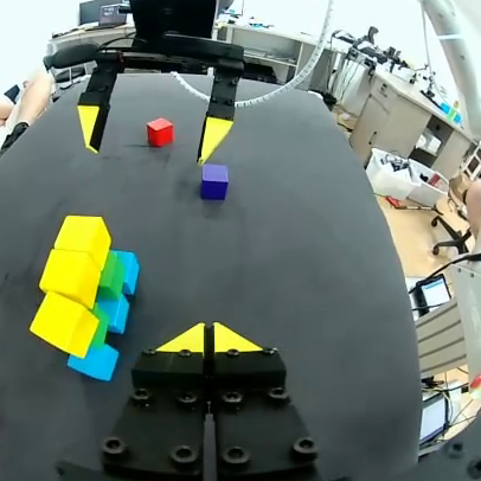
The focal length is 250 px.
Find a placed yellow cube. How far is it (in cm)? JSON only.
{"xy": [71, 274], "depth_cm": 14.4}
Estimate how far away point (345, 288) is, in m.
0.247
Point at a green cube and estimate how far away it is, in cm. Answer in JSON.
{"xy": [114, 274], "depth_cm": 18.2}
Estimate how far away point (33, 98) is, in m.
0.786
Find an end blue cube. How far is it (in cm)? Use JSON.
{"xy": [97, 365], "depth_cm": 15.9}
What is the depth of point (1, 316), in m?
0.193
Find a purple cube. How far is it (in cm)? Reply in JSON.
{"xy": [213, 173], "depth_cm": 29.3}
